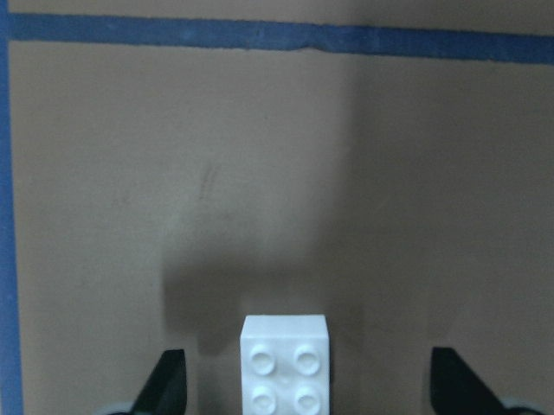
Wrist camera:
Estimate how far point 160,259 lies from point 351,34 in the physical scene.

~11.9 centimetres

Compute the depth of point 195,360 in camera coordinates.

~17.5 centimetres

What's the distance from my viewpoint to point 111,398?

~17.7 centimetres

